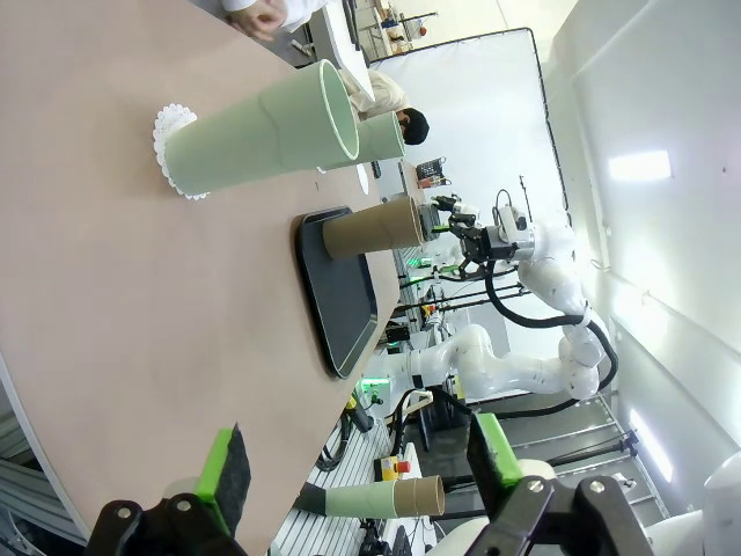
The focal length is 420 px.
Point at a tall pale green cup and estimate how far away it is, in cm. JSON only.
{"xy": [382, 139], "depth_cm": 70.2}
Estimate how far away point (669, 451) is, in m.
2.913
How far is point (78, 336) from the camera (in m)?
0.214
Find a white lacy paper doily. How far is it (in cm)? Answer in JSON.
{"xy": [174, 116], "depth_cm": 35.0}
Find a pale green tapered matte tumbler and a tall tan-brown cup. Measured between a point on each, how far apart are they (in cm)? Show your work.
Pale green tapered matte tumbler: at (296, 126), depth ≈ 28.7 cm
Tall tan-brown cup: at (384, 226), depth ≈ 64.7 cm
Offset across the image ≈ 8.5 cm
Depth offset = 64.7 - 28.7 = 36.0 cm
Straight-line distance = √(offset across the image² + depth offset²) = √(8.5² + 36.0²) = 37.0 cm
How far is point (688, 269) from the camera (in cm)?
248.0
